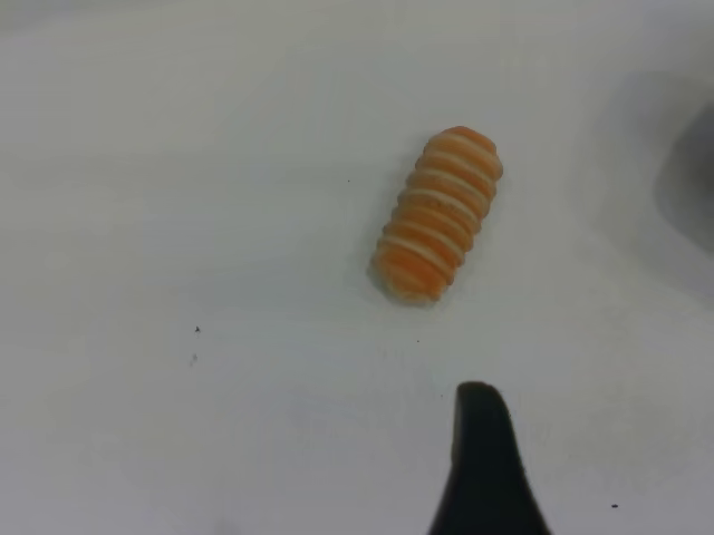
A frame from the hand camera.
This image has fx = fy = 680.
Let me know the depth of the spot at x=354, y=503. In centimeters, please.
43.2 centimeters
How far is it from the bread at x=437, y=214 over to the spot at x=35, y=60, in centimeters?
35.8 centimeters
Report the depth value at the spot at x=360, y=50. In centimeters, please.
59.0 centimeters
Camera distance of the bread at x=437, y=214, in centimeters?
47.9 centimeters
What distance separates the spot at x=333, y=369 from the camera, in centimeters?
46.8 centimeters
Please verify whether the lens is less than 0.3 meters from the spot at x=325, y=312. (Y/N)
N
